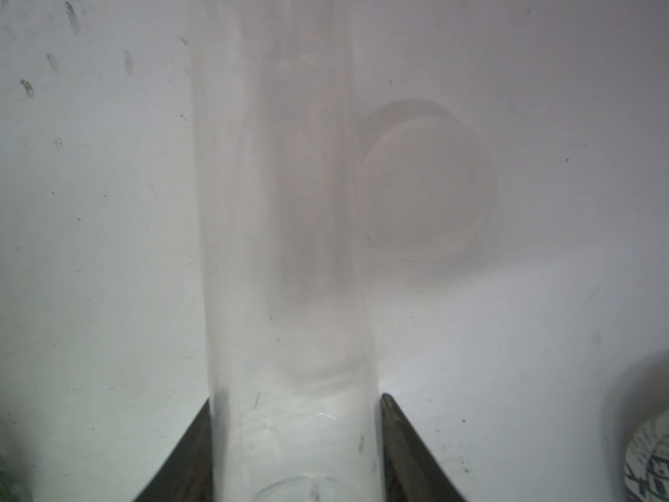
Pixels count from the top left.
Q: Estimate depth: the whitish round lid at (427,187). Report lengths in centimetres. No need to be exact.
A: 13
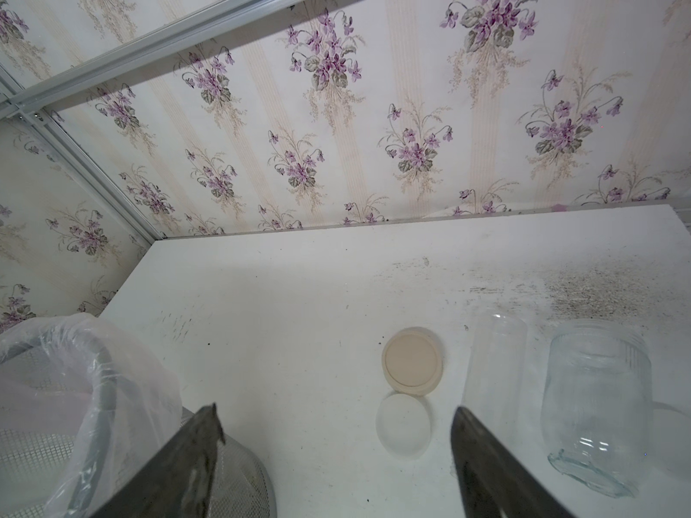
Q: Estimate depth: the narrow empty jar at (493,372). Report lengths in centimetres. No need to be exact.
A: 37
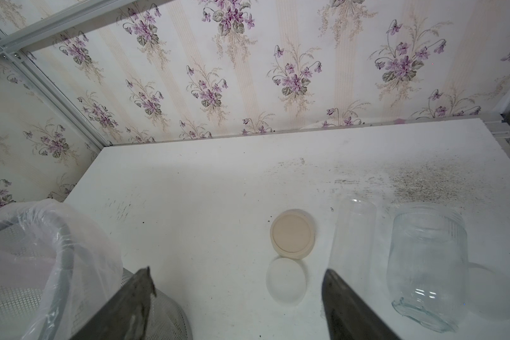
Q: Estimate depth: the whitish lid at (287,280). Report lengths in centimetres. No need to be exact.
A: 36
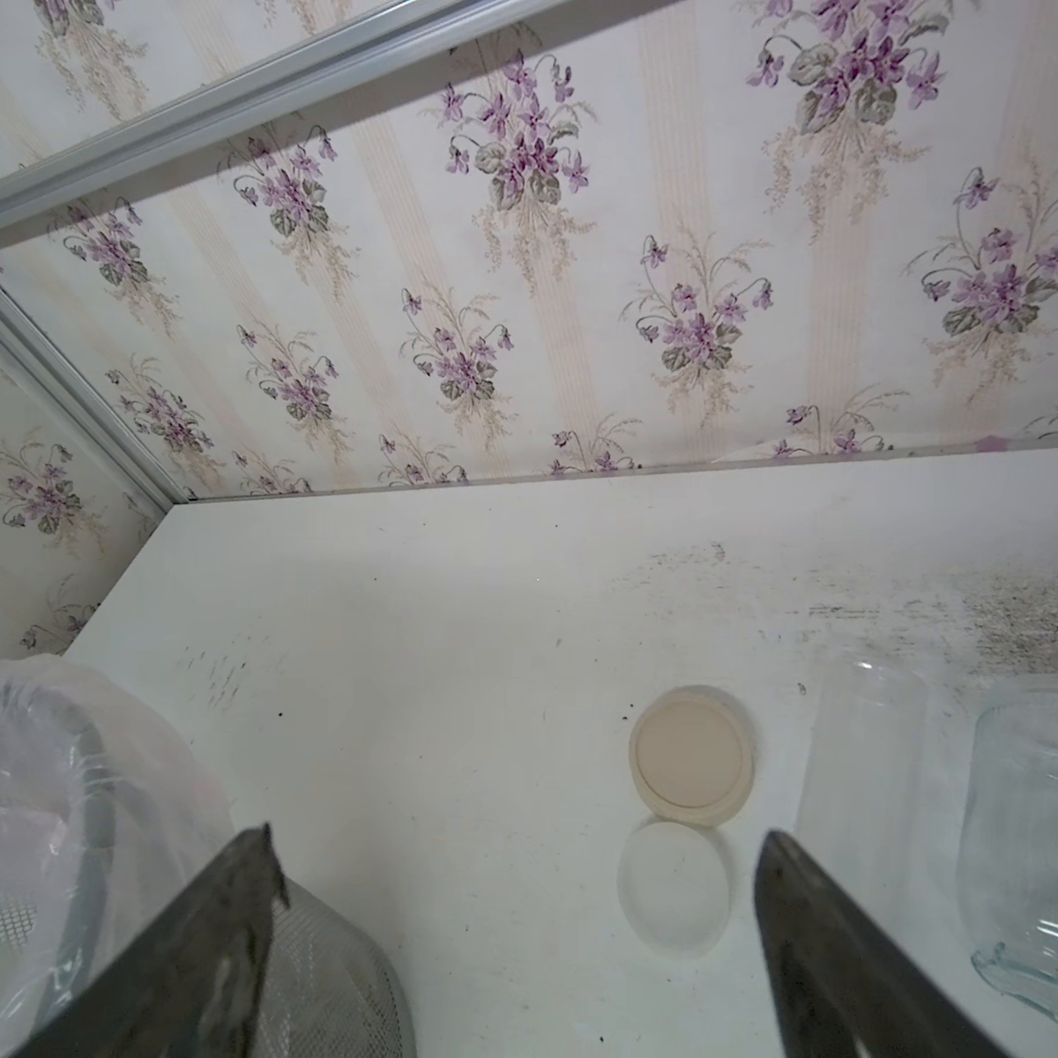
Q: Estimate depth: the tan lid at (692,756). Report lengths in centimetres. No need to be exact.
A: 40
